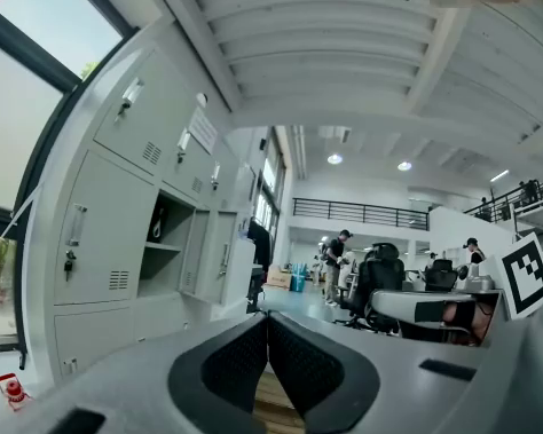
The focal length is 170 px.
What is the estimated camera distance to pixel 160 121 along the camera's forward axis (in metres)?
0.537

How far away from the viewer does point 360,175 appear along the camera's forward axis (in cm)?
599.1

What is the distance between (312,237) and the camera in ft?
19.903

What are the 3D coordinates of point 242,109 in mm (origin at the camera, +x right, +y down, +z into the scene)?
(-325, -1262, 1834)

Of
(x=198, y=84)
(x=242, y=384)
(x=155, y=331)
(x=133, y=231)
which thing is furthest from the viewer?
(x=198, y=84)

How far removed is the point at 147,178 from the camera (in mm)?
522

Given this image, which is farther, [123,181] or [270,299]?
[270,299]

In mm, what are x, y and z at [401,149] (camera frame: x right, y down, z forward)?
(4053, -2135, 4592)

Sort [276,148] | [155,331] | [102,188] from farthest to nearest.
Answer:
[276,148]
[155,331]
[102,188]

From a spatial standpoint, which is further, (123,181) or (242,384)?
(123,181)

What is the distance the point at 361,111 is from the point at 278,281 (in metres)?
4.064

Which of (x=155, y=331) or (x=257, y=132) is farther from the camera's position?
(x=257, y=132)

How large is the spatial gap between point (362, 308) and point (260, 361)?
2130 mm

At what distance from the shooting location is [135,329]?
462 mm

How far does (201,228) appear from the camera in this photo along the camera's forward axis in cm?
78.0

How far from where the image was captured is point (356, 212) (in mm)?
6025

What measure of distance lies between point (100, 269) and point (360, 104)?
7.231 ft

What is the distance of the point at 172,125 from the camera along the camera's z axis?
23.46 inches

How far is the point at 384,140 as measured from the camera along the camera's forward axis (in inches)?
175.76

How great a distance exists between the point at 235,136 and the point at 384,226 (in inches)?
236.32

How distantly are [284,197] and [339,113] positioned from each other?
439.8 cm

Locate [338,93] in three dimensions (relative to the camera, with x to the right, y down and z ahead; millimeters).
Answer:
(707, -1290, 1556)

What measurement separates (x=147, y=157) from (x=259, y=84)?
171.1cm
